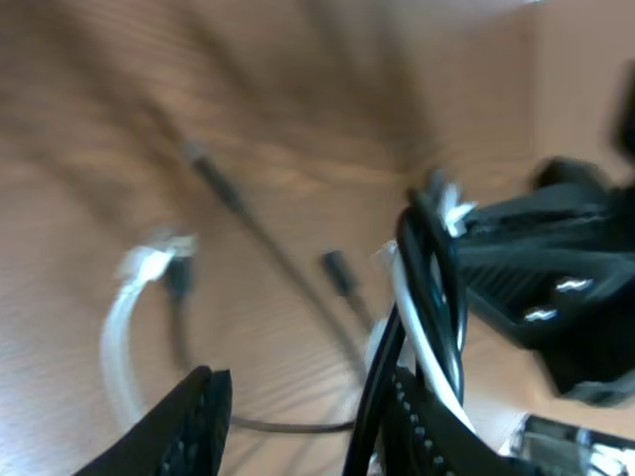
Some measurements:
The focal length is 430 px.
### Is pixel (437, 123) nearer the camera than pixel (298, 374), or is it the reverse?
The closer one is pixel (298, 374).

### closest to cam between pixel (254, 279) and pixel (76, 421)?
Pixel (76, 421), it seems.

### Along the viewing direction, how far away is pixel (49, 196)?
Close to 19.7 centimeters.

